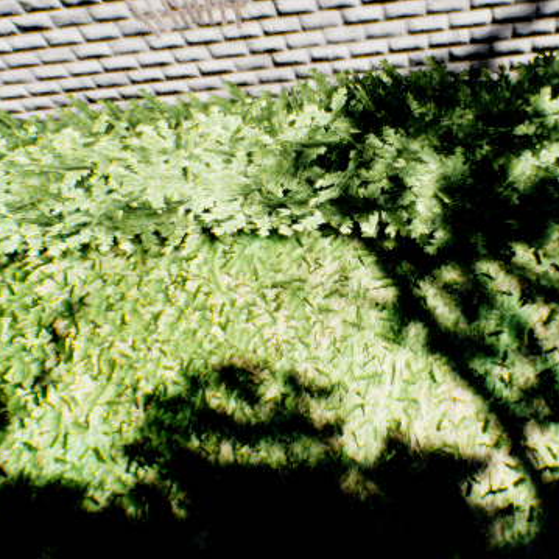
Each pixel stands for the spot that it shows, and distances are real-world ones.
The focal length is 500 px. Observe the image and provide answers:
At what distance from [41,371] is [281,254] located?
5.79ft

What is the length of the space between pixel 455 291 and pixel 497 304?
28 centimetres

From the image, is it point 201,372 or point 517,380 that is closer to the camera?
point 517,380

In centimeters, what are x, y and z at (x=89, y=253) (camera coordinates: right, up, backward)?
(-139, 23, -406)

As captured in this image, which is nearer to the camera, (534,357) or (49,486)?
(534,357)

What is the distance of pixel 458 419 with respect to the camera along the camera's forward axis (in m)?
2.74

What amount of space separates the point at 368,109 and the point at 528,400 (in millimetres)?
1927

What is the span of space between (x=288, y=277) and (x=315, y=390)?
0.76 meters

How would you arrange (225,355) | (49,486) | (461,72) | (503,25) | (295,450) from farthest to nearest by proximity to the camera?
1. (49,486)
2. (225,355)
3. (295,450)
4. (461,72)
5. (503,25)

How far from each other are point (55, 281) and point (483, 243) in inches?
117

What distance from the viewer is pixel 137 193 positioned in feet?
11.0

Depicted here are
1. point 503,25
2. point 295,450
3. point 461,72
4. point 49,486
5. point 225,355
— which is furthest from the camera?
point 49,486

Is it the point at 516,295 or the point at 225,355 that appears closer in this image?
the point at 516,295

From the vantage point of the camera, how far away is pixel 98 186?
328 centimetres

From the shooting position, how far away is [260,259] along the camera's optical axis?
3.46 metres

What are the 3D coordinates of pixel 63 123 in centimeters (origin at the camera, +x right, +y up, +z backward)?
(-155, 117, -385)

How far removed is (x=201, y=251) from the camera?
356 cm

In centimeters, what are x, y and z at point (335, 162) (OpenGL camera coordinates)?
(35, 70, -290)

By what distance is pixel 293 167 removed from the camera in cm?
300

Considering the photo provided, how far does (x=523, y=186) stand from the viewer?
2.55m

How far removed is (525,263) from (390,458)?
1427mm

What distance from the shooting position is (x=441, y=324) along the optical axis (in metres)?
3.00

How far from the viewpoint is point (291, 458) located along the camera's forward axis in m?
3.24
